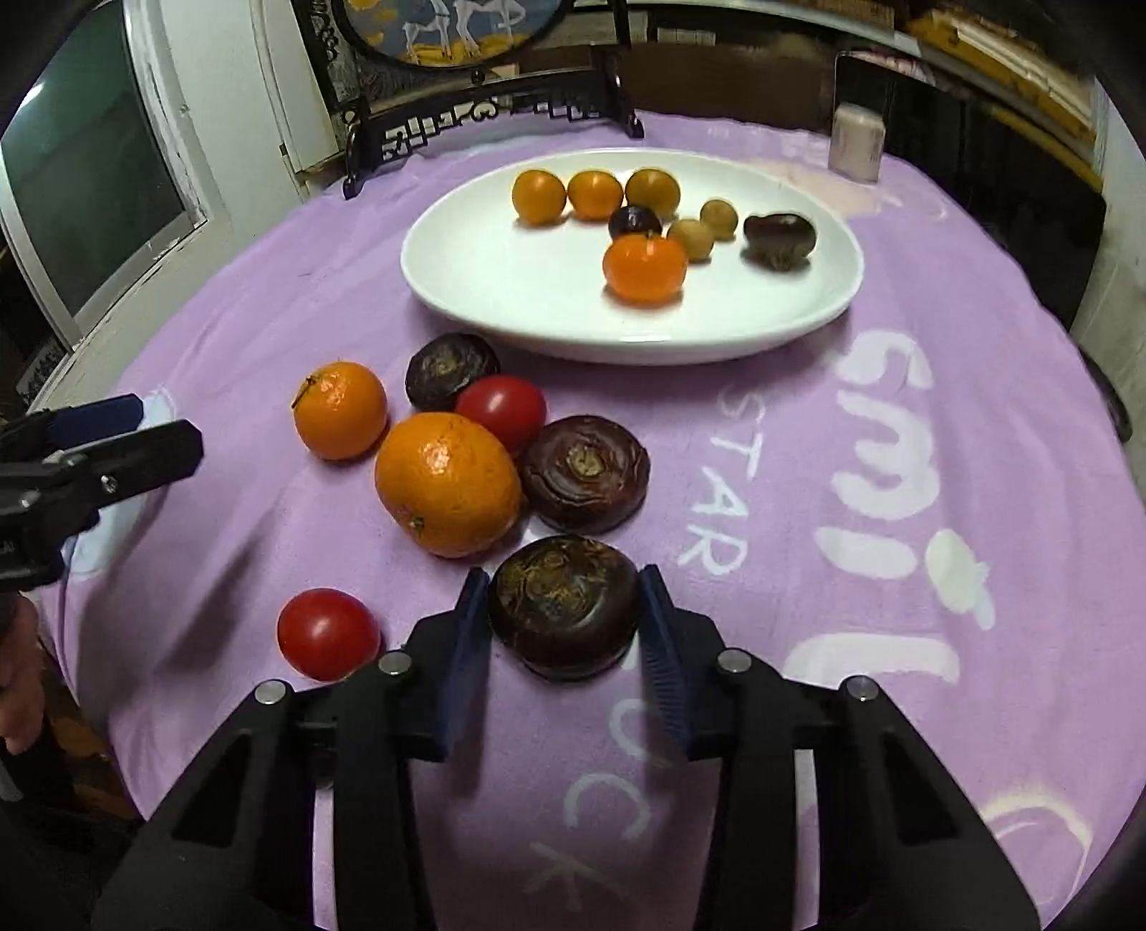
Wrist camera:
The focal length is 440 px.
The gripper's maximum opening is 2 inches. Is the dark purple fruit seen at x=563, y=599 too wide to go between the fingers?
No.
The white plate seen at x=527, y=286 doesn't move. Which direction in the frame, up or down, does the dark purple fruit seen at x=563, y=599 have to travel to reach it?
Up.
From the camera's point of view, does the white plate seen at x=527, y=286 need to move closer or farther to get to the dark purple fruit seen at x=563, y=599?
Closer.
